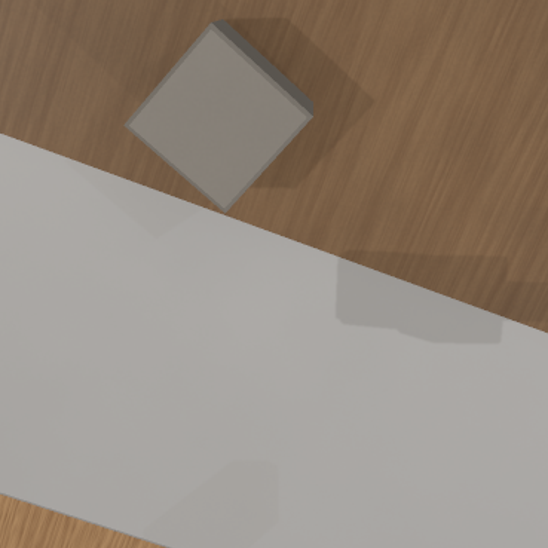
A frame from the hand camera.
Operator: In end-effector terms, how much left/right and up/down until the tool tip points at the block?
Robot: Left by 2.4 cm, then up by 4.5 cm.
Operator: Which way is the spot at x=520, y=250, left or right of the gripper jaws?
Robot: Right.
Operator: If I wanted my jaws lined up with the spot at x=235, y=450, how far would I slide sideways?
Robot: Left by 2.5 cm.
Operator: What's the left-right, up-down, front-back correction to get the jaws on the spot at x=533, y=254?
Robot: Right by 5.5 cm, then up by 0.4 cm, then forward by 11.3 cm.
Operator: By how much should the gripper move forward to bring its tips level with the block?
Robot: 8.6 cm.
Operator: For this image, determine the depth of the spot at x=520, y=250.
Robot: 23.2 cm.
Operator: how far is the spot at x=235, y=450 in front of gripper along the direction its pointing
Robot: 11.3 cm.
